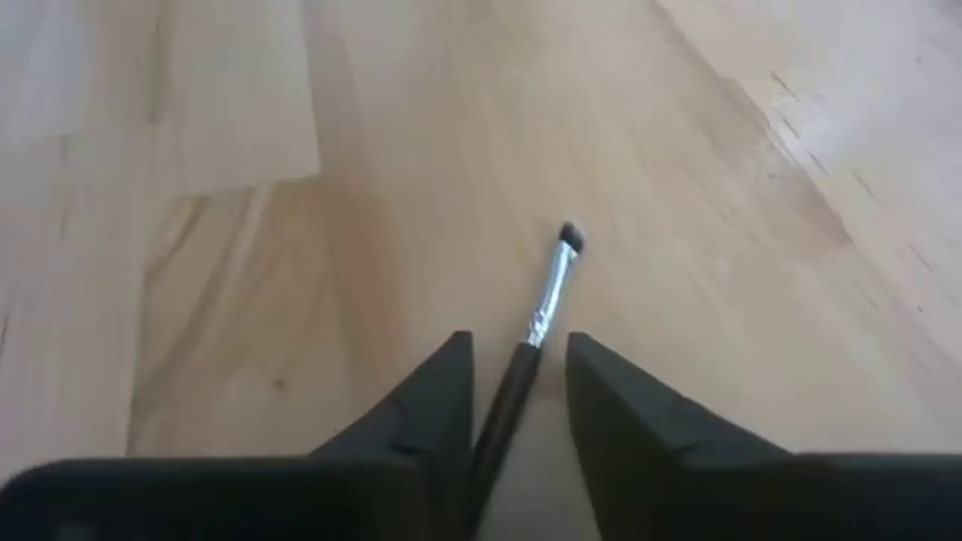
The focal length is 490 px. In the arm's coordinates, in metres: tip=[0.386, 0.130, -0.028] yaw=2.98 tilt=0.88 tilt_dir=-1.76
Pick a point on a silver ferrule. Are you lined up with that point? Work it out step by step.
Silver ferrule: at (543, 317)
Spot straight below the gripper: (523, 356)
Offset right in the image ≈ 0.004 m
Offset up in the image ≈ 0.008 m
Image right, in the arm's axes = (cos(yaw), sin(yaw)) = (cos(2.98), sin(2.98)) = (-0.987, 0.161)
Image up, in the arm's axes = (-sin(yaw), cos(yaw)) = (-0.161, -0.987)
Move = offset right * image right + offset up * image up = 0.004 * (-0.987, 0.161) + 0.008 * (-0.161, -0.987) = (-0.005, -0.007) m
New position = tip + move = (0.386, 0.130) + (-0.005, -0.007) = (0.381, 0.123) m
Length of the move = sqrt((-0.005)^2 + (-0.007)^2) = 0.009 m
Lined up (within 0.02 m)? 0.009 < 0.02, so yes
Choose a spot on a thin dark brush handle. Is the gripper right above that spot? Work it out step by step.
Thin dark brush handle: at (505, 411)
Spot straight below the gripper: (523, 356)
Offset right in the image ≈ -0.006 m
Offset up in the image ≈ -0.014 m
Image right, in the arm's axes = (cos(yaw), sin(yaw)) = (cos(2.98), sin(2.98)) = (-0.987, 0.161)
Image up, in the arm's axes = (-sin(yaw), cos(yaw)) = (-0.161, -0.987)
Move = offset right * image right + offset up * image up = -0.006 * (-0.987, 0.161) + (-0.014) * (-0.161, -0.987) = (0.008, 0.013) m
New position = tip + move = (0.386, 0.130) + (0.008, 0.013) = (0.394, 0.143) m
Length of the move = sqrt(0.008^2 + 0.013^2) = 0.015 m
Lined up (within 0.02 m)? 0.015 < 0.02, so yes
